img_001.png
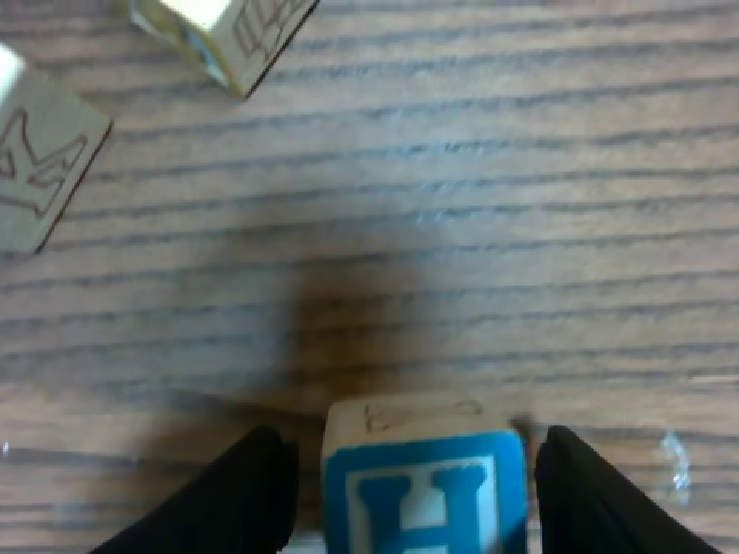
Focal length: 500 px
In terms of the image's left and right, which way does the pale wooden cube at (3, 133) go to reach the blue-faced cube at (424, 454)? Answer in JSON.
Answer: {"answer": "right"}
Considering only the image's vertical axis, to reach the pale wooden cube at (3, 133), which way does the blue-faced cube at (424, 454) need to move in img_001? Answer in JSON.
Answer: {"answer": "up"}
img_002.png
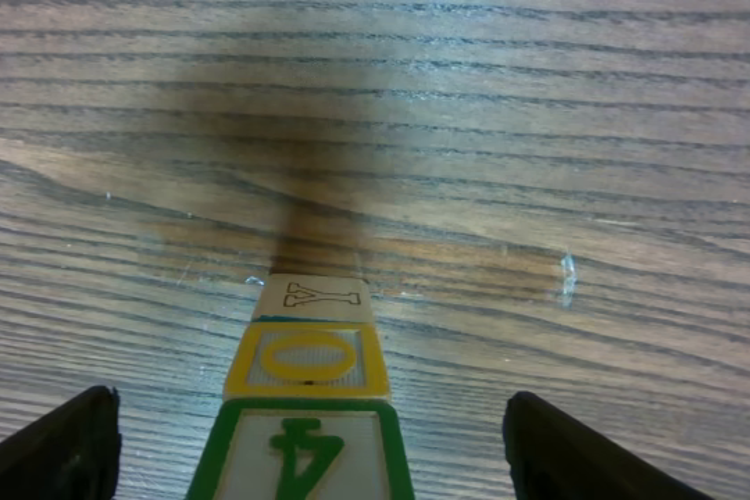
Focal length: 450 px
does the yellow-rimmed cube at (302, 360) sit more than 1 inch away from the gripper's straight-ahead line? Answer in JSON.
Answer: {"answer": false}
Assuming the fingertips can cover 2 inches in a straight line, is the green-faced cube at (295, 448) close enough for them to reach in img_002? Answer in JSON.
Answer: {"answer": true}
